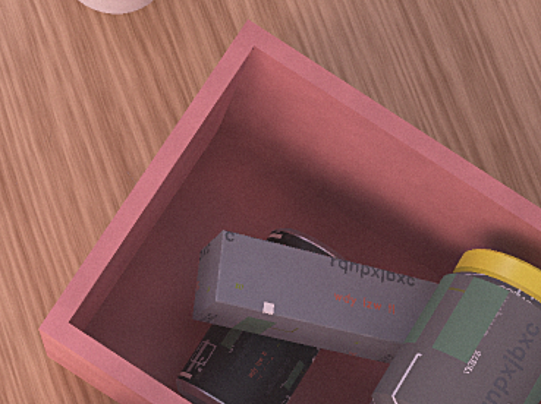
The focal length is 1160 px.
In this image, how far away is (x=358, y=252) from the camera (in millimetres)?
785

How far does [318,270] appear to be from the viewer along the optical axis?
65.4 centimetres

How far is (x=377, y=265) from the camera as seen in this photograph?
0.785m

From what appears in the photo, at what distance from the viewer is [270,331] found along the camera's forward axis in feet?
2.167

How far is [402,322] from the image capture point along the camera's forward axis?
2.178 feet

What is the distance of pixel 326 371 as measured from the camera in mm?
764

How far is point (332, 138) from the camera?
0.681 meters
